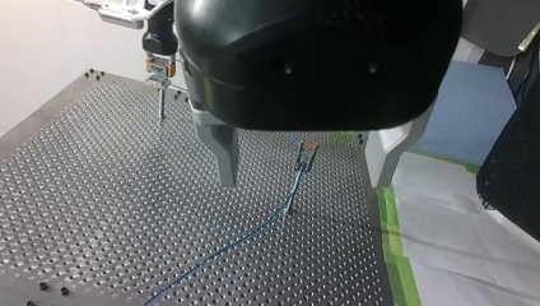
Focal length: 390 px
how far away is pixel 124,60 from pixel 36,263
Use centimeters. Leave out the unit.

113.1

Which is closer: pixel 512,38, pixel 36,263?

pixel 36,263

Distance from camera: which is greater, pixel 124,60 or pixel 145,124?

pixel 124,60

